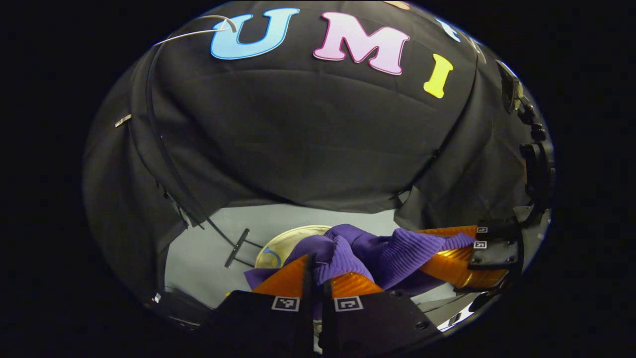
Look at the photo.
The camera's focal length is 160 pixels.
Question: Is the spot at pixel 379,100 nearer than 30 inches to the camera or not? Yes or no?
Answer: Yes

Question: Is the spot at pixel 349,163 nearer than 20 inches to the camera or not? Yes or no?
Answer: No

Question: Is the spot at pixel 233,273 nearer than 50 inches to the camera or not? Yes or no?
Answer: Yes

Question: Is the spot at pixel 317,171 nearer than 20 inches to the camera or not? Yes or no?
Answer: No

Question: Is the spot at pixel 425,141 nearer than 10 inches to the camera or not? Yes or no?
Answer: No

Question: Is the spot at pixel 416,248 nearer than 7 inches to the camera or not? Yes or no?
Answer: Yes

